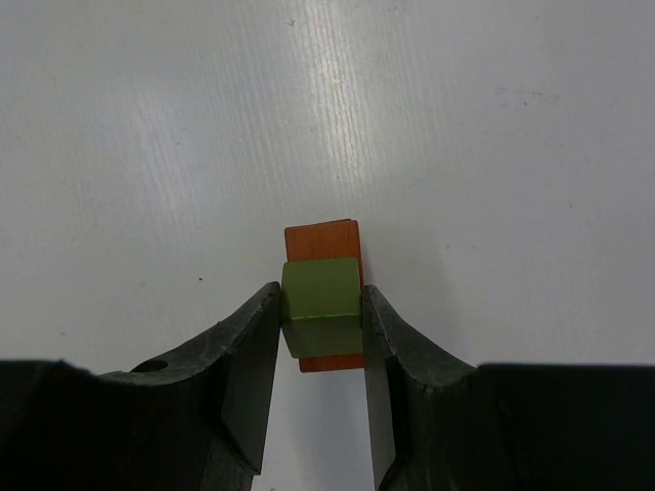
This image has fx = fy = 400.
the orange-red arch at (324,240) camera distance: 16.0 centimeters
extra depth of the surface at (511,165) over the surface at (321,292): 7.7 centimeters
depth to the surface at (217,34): 23.4 centimeters
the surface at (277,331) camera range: 13.3 centimeters
